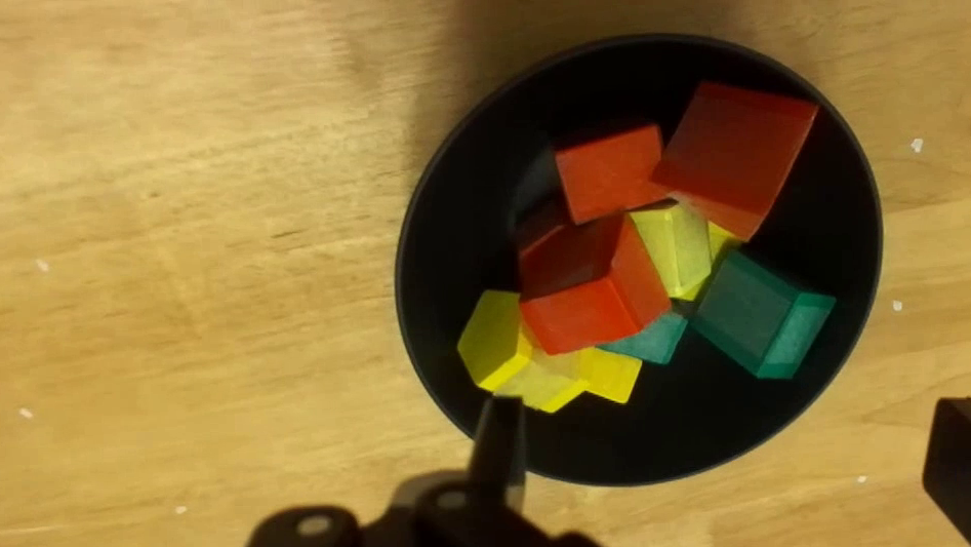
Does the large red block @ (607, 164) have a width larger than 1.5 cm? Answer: Yes
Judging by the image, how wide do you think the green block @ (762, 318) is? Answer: My estimate is 4.6 cm.
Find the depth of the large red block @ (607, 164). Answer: 26.2 cm, roughly.
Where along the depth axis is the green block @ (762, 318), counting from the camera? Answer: Approximately 28.8 cm.
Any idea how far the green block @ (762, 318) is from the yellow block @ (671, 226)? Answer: About 5.2 cm apart.
